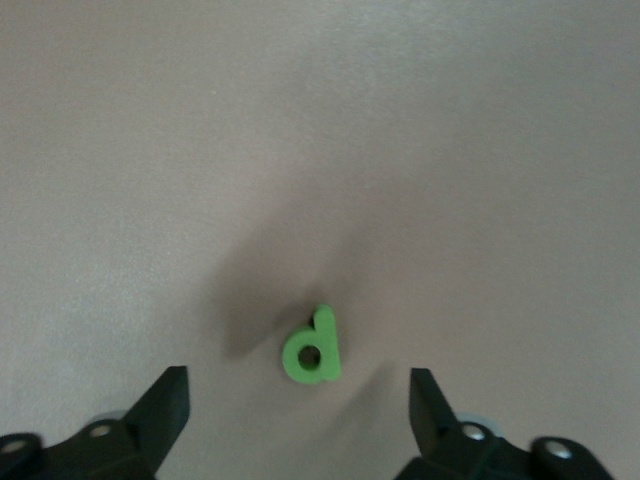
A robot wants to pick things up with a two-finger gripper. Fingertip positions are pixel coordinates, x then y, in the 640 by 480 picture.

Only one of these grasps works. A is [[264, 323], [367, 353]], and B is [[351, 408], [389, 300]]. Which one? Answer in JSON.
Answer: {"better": "A", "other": "misses"}

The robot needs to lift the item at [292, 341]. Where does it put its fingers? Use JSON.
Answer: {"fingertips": [[256, 345], [361, 337]]}

